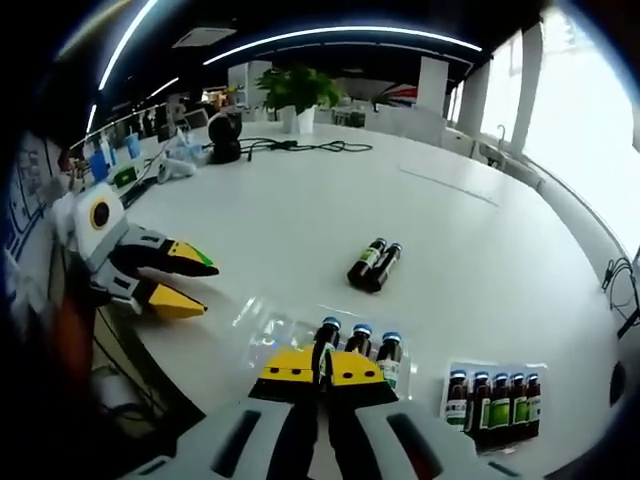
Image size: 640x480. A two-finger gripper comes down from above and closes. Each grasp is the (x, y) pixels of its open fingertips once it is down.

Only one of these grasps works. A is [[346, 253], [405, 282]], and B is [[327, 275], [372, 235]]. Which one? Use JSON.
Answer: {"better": "A", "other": "misses"}

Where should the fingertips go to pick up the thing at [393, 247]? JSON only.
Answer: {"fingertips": [[354, 255], [400, 277]]}

